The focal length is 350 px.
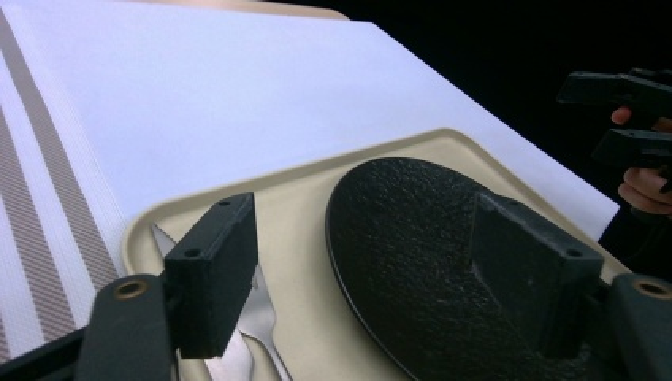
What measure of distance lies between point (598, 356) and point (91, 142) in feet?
0.926

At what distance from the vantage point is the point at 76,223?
19.3 centimetres

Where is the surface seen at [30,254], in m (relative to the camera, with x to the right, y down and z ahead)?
(-0.155, 0.032, 0.173)

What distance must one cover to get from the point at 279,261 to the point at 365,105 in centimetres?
25.5

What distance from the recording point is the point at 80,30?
12.31 inches

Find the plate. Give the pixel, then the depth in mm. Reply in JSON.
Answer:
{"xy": [412, 245], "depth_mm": 259}

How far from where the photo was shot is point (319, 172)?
291 mm

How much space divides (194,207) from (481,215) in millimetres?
182

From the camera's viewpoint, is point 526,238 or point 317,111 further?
point 317,111

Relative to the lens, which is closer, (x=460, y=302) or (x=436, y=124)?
(x=460, y=302)

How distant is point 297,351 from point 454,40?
924 millimetres

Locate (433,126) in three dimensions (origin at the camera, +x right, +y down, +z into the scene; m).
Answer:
(0.126, -0.084, 0.446)

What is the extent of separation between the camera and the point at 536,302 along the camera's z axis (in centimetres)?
7.3

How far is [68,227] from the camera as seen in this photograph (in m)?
0.189

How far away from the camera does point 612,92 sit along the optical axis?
280 mm

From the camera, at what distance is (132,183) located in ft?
0.733

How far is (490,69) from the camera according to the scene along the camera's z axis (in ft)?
2.842

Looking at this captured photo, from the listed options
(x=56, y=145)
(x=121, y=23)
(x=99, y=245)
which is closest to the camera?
(x=99, y=245)
